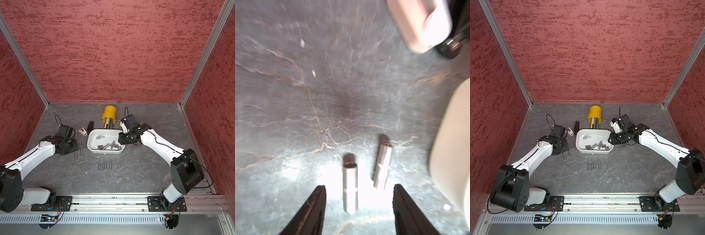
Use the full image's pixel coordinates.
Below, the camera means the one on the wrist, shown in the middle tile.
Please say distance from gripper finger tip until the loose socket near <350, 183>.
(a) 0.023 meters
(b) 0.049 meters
(b) 0.049 meters
